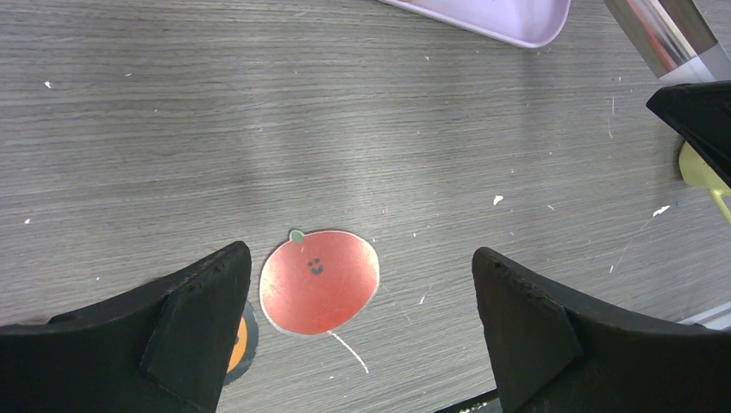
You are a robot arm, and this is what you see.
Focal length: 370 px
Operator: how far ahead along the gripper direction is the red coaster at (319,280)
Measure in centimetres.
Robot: 5.1
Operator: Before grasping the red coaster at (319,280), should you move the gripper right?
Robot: no
